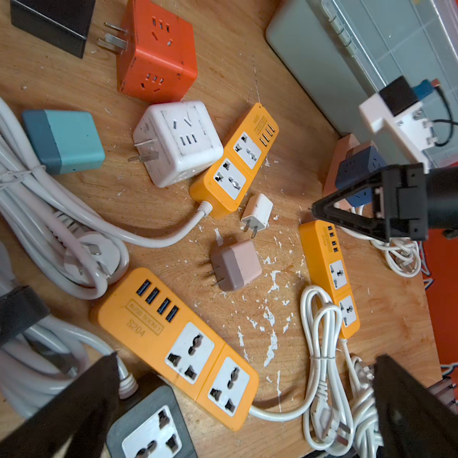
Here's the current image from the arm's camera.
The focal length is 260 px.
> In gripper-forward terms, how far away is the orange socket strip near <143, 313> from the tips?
Still 8.3 centimeters.
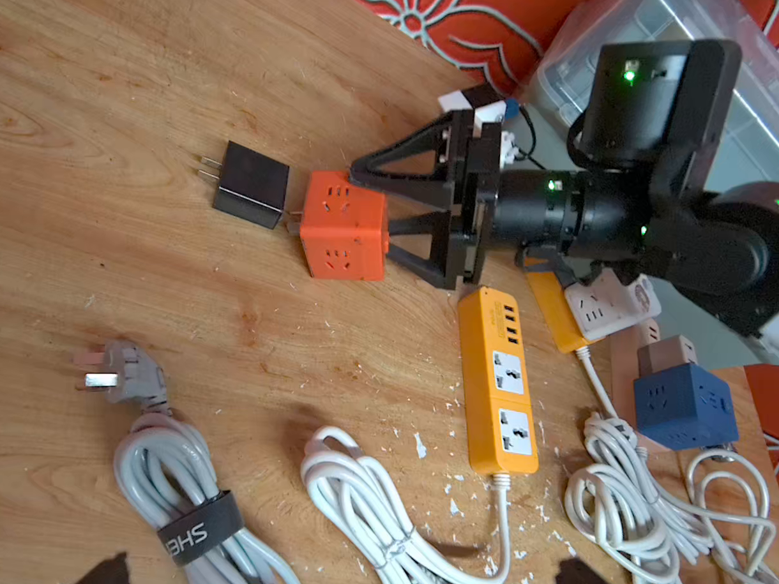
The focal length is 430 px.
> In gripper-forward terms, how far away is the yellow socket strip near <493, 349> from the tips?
Still 27.1 centimeters.
